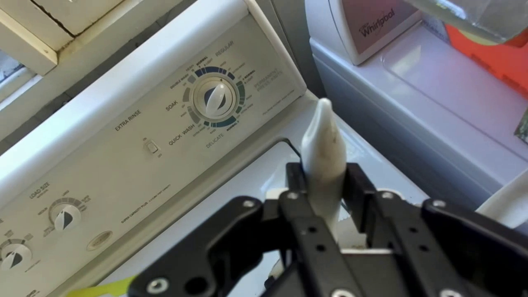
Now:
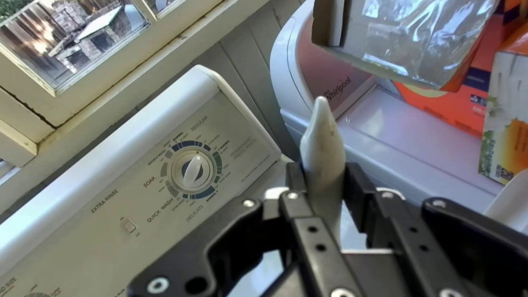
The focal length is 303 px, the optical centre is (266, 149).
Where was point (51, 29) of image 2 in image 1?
out of view
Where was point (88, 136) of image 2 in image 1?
[107, 49]
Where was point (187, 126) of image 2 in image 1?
[212, 50]
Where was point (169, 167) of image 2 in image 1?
[192, 92]
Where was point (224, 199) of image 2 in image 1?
[244, 131]
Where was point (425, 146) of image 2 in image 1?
[462, 98]
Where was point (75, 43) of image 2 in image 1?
out of view
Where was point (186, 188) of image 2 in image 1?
[207, 115]
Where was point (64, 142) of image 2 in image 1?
[84, 54]
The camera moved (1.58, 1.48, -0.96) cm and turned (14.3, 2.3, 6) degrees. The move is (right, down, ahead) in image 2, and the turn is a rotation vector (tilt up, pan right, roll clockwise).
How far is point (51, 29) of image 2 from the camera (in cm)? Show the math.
In image 1: out of view, so can't triangulate
Depth by eye ≈ 58.3 cm
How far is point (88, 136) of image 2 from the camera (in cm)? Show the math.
In image 1: (107, 49)
Lens distortion: small
With the camera's turn undone = (107, 49) rotated by (-14.3, -2.3, -6) degrees = (93, 144)
Disparity in y = 144 - 136 = 8 px, too small to triangulate
Depth by eye ≈ 60.5 cm
